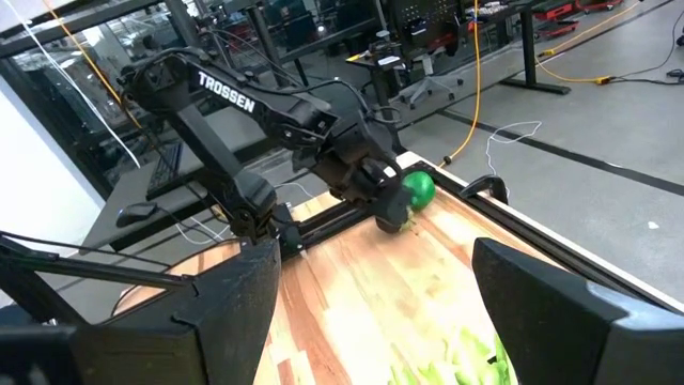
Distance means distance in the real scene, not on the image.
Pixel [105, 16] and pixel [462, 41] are 2.81 m apart.
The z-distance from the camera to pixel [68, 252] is 0.61 m.
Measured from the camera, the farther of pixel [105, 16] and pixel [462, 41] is pixel [105, 16].
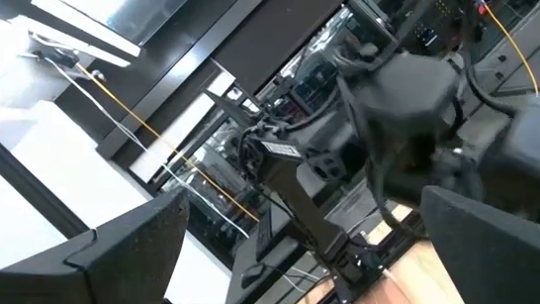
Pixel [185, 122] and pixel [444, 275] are 3.34 m apart.
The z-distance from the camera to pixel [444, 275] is 0.54 m.
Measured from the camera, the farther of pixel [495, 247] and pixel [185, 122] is pixel [185, 122].
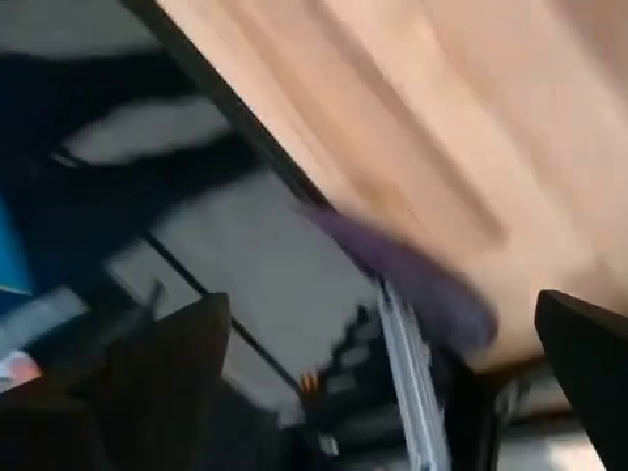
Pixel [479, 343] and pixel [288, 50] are 0.23 m apart.
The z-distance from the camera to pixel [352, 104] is 0.27 m.
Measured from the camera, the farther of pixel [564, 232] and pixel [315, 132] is pixel [315, 132].
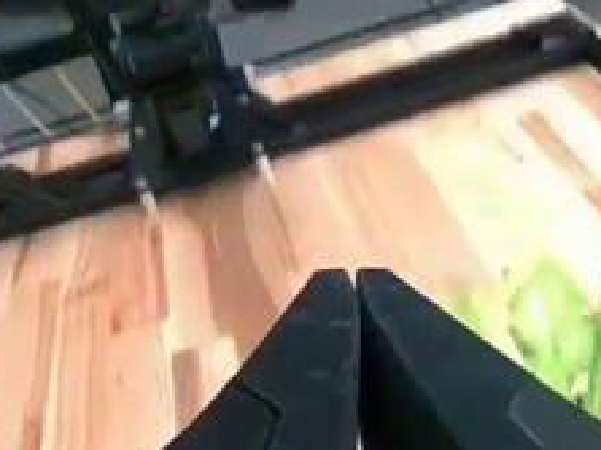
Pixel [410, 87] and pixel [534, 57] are 0.11 m apart.
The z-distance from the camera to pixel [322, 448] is 0.06 m.
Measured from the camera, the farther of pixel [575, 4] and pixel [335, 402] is pixel [575, 4].
